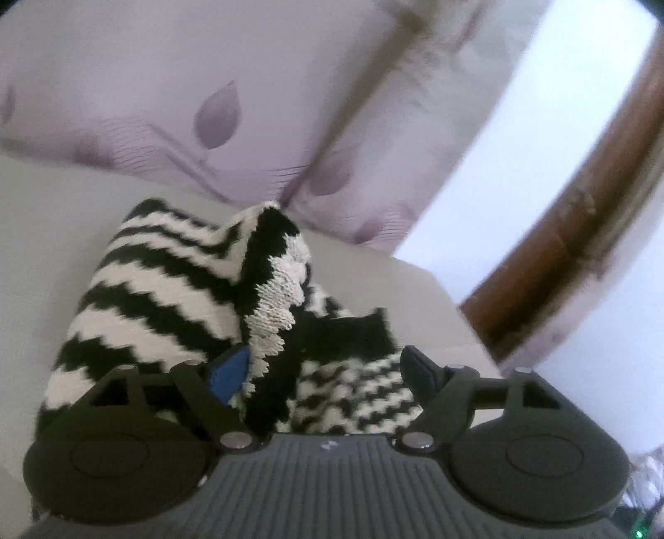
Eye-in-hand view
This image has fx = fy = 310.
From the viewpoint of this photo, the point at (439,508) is 3.9 centimeters away.
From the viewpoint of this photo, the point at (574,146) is 52.0 centimeters away.
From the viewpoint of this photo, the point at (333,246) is 46.6 centimeters away.
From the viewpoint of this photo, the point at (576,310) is 93.4 centimeters away.
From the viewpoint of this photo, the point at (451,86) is 33.1 centimeters away.
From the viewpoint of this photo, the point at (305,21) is 25.2 centimeters away.
